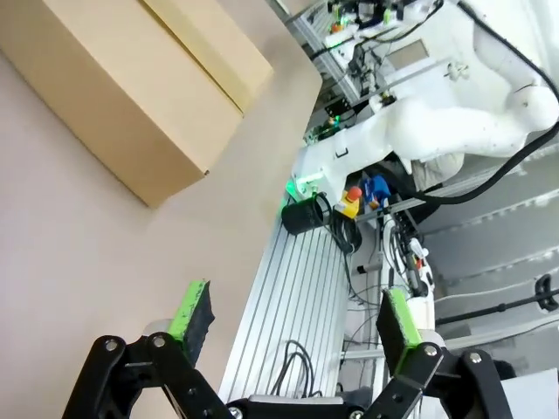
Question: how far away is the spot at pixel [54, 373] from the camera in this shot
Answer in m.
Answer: 0.201 meters.

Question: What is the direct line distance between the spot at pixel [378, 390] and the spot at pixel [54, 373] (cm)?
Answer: 75.1 centimeters.

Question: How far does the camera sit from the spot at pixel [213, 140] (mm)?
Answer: 293 millimeters.

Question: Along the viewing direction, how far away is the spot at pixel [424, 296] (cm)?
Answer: 117.2 centimeters.

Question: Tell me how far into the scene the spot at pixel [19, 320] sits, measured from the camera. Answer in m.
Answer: 0.193 meters.

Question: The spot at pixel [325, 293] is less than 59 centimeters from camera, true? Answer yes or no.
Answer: No.

